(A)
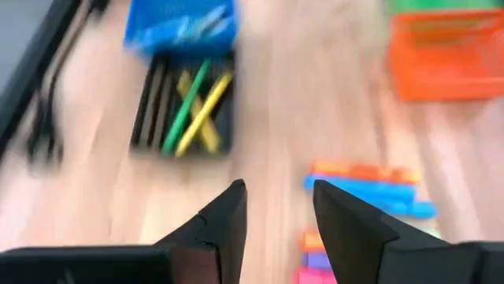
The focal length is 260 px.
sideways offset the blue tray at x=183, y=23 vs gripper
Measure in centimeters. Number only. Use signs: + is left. 11.1
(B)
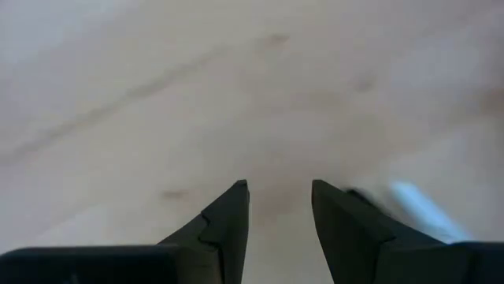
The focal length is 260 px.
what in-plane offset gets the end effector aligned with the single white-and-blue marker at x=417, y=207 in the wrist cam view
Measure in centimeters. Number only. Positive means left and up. (-6.9, -1.5)
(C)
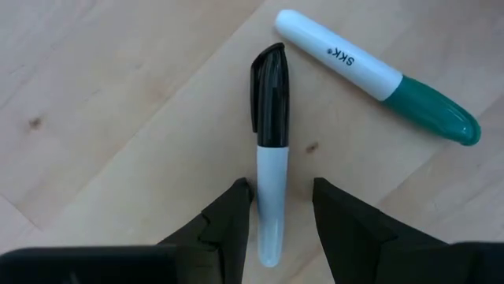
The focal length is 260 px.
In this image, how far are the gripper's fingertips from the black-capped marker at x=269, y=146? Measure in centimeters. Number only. 2.7
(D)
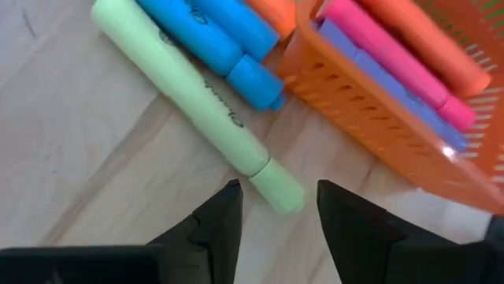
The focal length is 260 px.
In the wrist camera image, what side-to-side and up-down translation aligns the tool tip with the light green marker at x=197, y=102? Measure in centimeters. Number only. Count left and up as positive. (3.5, 3.5)
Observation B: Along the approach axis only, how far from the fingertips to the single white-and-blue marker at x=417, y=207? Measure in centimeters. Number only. 0.9
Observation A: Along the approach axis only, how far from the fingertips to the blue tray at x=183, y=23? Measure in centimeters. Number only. 30.0
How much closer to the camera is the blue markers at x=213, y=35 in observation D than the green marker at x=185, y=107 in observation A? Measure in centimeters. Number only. 22.4
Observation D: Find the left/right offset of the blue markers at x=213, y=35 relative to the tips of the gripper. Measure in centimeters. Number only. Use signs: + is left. 2.8
